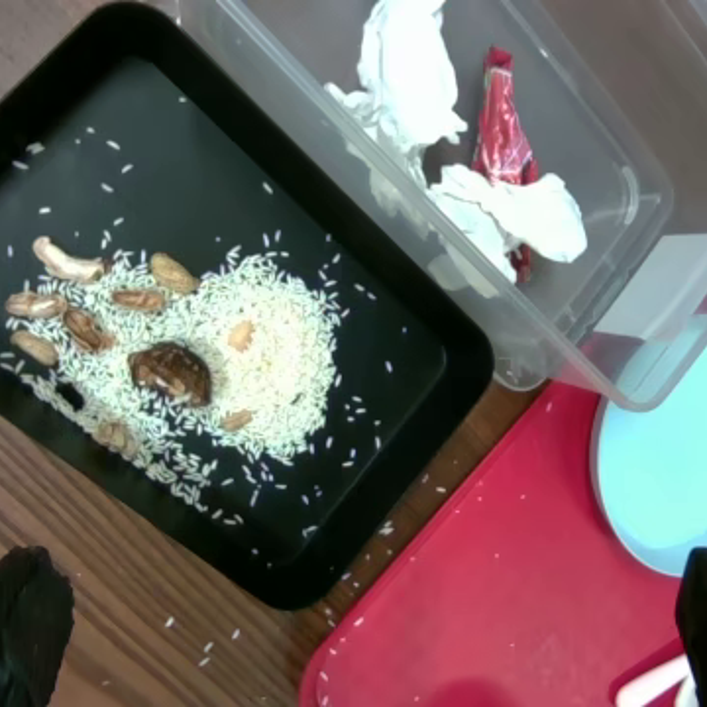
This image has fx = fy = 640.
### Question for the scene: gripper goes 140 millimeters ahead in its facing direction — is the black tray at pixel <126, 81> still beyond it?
yes

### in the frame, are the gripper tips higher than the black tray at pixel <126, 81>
No.

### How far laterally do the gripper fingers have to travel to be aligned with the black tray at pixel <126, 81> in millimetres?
For the black tray at pixel <126, 81>: 125 millimeters to the left.

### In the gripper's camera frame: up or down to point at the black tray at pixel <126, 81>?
Up from the camera's view.

